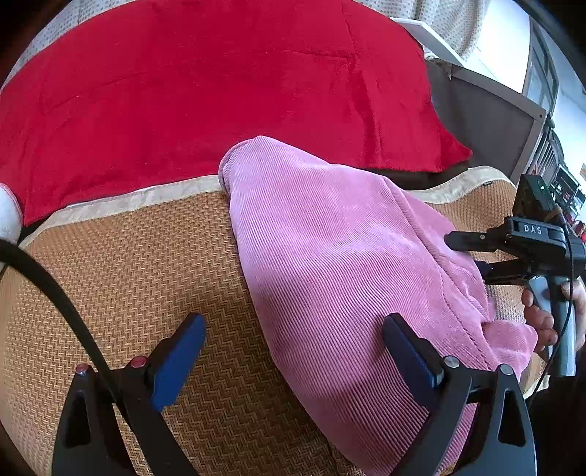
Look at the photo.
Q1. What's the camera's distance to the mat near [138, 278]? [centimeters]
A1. 19.5 cm.

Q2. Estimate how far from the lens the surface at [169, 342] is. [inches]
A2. 3.2 in.

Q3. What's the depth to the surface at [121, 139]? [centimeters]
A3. 27.5 cm.

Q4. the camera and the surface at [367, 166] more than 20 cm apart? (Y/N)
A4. Y.

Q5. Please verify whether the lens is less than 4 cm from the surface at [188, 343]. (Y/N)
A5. N.

